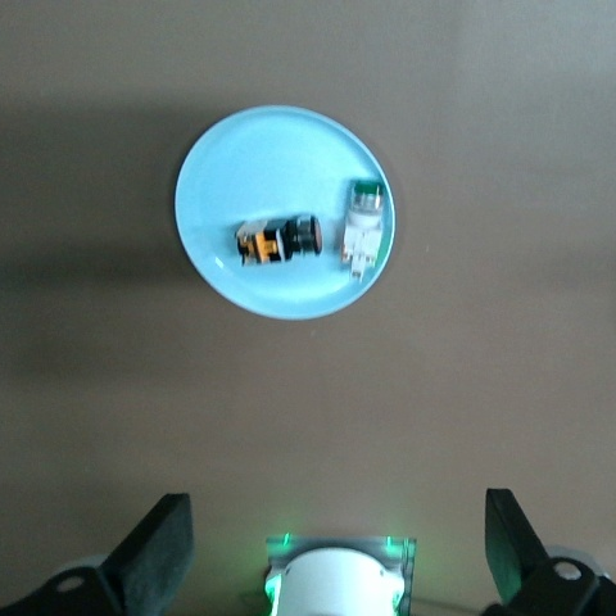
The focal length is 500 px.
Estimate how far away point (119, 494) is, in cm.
60.2
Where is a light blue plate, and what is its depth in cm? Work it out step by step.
Pixel: (271, 161)
Edge pixels: (176, 213), (394, 213)
Span in the image = 394 - 176 = 218 px
True span ≈ 18.6 cm
Distance = focal length * true span / span in the image = 500 * 18.6 / 218 = 42.7 cm
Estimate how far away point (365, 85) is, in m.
0.38
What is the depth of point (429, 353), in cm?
50.3
